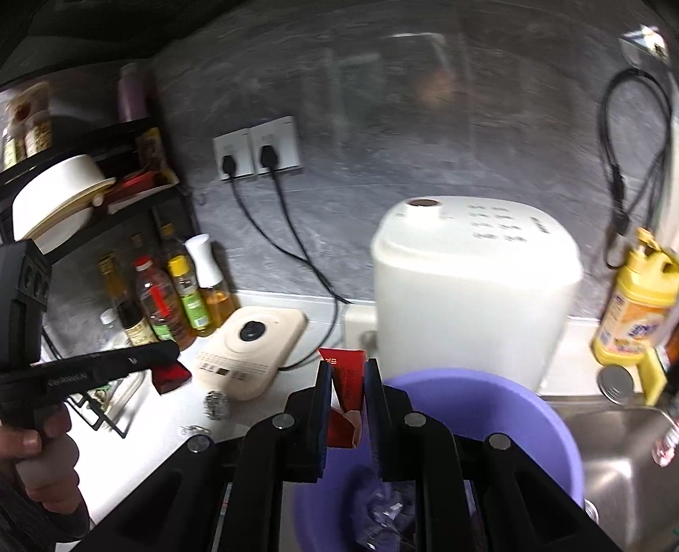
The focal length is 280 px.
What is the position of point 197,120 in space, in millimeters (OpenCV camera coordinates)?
(-280, -312, 440)

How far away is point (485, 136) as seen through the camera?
0.31 metres

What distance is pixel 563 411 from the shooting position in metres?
0.27

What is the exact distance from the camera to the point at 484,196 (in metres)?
0.35

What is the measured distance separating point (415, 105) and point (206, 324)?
57.6cm

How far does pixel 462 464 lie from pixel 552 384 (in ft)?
1.35

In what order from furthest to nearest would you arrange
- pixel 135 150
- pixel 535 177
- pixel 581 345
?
pixel 135 150, pixel 581 345, pixel 535 177

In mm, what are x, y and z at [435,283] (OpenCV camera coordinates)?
(70, 5, 195)

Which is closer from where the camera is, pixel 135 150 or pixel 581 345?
pixel 581 345

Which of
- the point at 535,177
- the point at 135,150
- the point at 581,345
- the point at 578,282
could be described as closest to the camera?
the point at 578,282

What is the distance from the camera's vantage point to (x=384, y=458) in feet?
0.21

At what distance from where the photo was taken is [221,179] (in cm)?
48.3

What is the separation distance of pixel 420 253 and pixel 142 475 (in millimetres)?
489

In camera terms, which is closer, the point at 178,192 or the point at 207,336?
the point at 178,192

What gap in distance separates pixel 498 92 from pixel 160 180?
24.41 inches

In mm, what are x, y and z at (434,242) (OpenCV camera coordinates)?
(75, -27, 213)

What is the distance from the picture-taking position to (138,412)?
0.38 metres

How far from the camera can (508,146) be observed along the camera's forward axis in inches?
12.03

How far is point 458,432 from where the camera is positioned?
213 millimetres

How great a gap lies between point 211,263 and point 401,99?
460 mm

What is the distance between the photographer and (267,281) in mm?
583

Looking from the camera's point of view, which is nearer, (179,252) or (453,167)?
(453,167)

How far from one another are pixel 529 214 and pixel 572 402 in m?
0.29
